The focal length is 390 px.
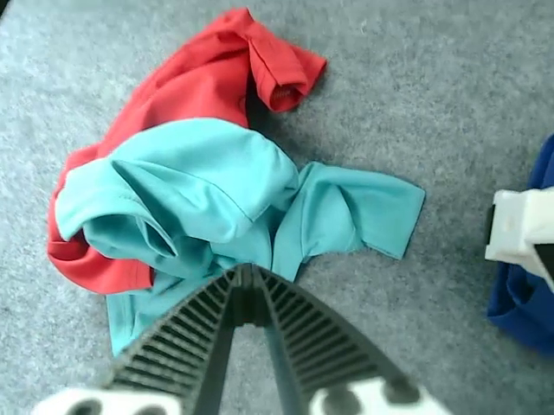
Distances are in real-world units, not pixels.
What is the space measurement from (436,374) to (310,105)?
0.22 metres

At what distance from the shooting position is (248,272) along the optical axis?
12.8 cm

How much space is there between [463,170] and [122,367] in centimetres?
28.1

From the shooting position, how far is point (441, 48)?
32.1 cm

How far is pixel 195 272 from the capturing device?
27.9cm

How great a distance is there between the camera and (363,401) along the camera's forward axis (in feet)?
0.24

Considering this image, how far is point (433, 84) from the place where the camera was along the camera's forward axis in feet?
1.04

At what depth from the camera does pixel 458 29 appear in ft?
1.06

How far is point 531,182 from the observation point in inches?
11.04

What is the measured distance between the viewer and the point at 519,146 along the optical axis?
29.3cm

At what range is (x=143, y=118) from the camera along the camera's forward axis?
259mm

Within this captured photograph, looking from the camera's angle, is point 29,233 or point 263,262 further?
point 29,233

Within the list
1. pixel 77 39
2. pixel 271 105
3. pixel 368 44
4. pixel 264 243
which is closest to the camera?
pixel 264 243

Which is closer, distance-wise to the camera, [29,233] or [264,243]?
[264,243]

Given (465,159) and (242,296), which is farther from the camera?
(465,159)

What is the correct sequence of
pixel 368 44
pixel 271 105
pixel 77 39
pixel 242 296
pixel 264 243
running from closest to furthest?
pixel 242 296
pixel 264 243
pixel 271 105
pixel 368 44
pixel 77 39

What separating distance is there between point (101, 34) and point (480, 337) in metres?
0.42

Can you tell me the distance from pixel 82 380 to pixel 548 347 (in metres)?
0.34

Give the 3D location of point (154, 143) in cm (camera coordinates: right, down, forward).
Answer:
(-7.6, -4.1, 24.6)

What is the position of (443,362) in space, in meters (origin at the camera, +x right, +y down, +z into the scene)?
(0.115, 0.106, 0.268)

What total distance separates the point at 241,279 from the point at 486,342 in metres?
0.22

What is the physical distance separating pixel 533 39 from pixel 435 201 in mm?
155

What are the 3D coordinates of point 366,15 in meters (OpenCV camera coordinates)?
(0.079, -0.168, 0.340)
